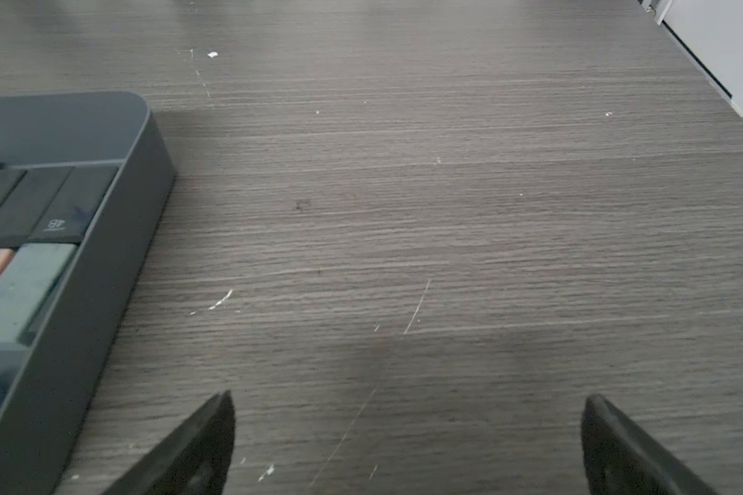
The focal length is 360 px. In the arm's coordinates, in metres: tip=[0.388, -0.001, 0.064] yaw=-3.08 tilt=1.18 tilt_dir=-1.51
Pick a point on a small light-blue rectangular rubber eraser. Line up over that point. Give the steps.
Small light-blue rectangular rubber eraser: pixel (10, 305)
Spot straight below the gripper: (419, 448)
Error right in the picture ≈ -0.180 m
Error up in the picture ≈ 0.046 m
Picture right, in the arm's axes = (cos(yaw), sin(yaw)) = (cos(-3.08), sin(-3.08)) = (-0.998, -0.062)
Picture up, in the arm's axes = (-sin(yaw), cos(yaw)) = (0.062, -0.998)
Move = error right × picture right + error up × picture up = -0.180 × (-0.998, -0.062) + 0.046 × (0.062, -0.998) = (0.182, -0.035) m
Target = tip + move = (0.388, -0.001) + (0.182, -0.035) = (0.570, -0.036) m
Length of the move = √(0.182² + (-0.035)²) = 0.185 m
Lined up before the move (within 0.02 m)? 0.185 ≥ 0.02, so no
